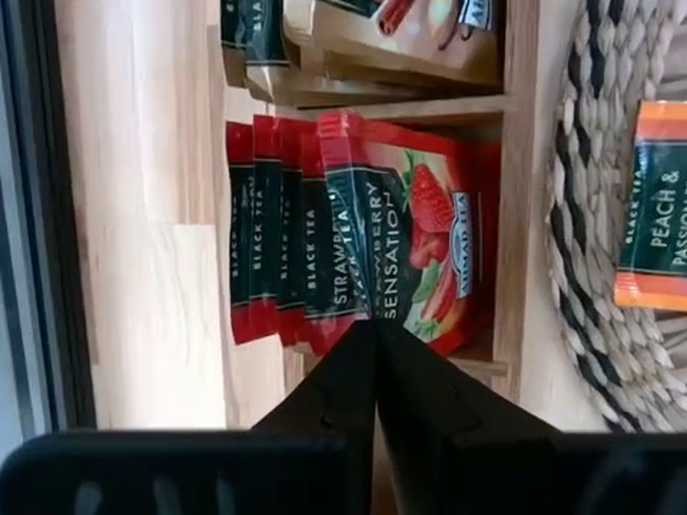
The depth at the red tea sachet @ 407,228 is 0.12 m.
Between point 50,455 and point 321,418, the one that comes first in depth is point 50,455.
Measured from the camera, point 337,115 is 0.11 m away.
